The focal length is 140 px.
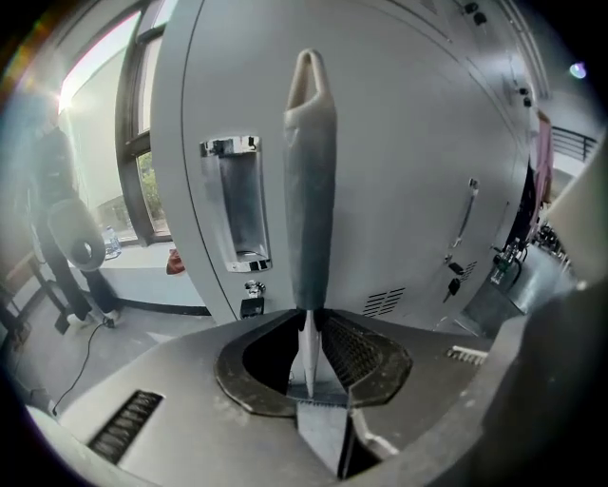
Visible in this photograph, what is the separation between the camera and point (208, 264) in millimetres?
116

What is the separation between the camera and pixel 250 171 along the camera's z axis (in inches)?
3.52

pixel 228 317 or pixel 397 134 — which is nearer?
pixel 397 134

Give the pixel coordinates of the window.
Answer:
(100, 143)

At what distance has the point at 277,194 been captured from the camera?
0.335 ft

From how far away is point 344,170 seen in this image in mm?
104

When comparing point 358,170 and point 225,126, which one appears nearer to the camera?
point 225,126

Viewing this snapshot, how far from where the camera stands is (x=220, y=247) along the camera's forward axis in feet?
0.362

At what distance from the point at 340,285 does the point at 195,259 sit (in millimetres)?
155

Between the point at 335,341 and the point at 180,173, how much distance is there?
0.158m

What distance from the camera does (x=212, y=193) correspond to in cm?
9.0

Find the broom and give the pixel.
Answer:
[311,189]

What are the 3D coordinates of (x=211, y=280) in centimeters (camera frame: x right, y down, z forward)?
(-9.4, 3.7, 12.5)

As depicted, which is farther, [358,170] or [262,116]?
[358,170]

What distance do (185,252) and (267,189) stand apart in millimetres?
94

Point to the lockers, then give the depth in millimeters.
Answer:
(408,143), 98 millimeters

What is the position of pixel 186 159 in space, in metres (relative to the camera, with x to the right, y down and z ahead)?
(-0.085, -0.060, 0.075)

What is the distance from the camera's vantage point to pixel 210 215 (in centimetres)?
9.7

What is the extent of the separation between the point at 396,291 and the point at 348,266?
114mm

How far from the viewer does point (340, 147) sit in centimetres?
9.5
